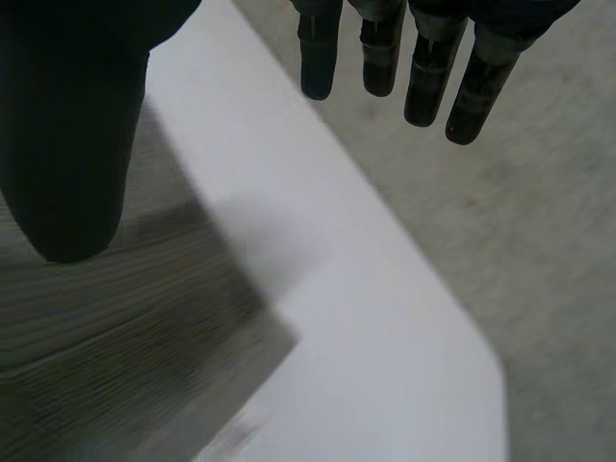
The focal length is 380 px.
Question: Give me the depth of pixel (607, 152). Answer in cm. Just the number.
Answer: 47.2

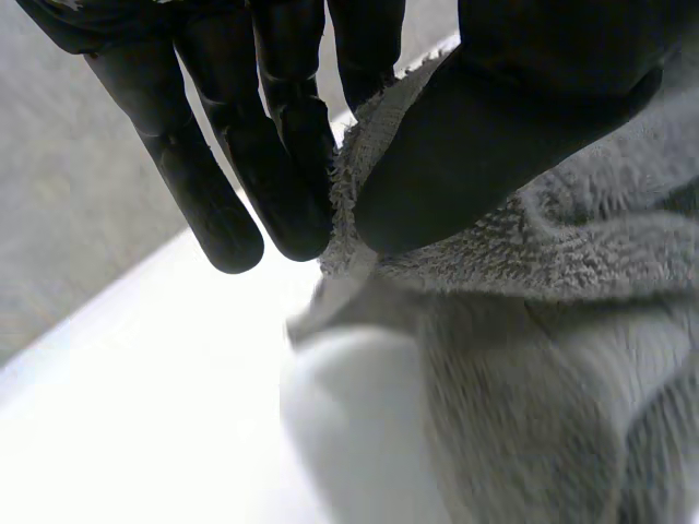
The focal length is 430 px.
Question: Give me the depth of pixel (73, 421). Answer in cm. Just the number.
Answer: 39.4

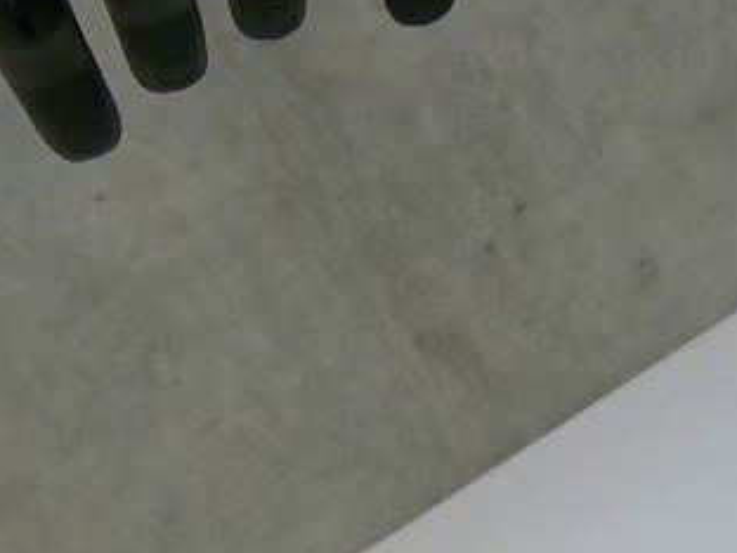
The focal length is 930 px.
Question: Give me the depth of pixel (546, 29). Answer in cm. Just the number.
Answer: 74.6

